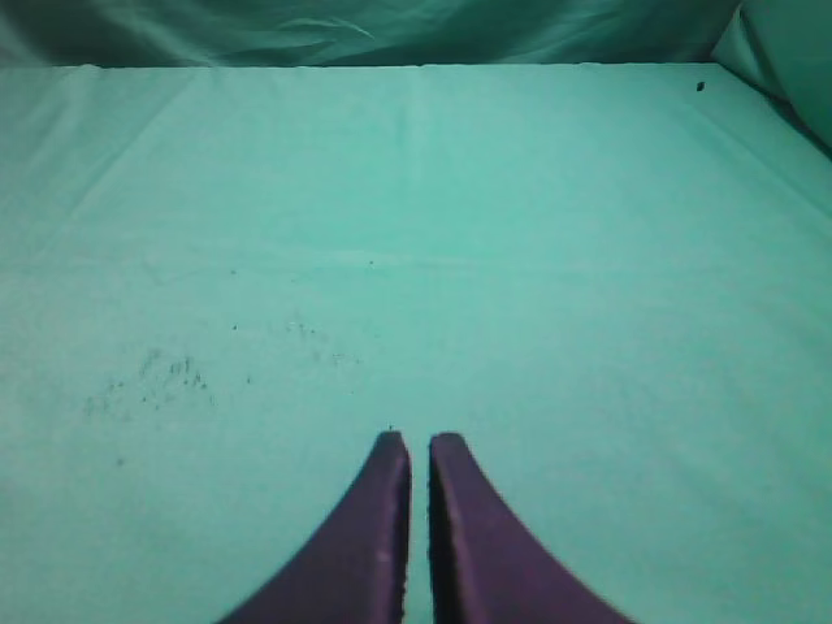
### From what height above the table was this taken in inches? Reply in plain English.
The camera is at 9 inches.

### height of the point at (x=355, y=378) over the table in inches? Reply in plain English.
It's 0 inches up.

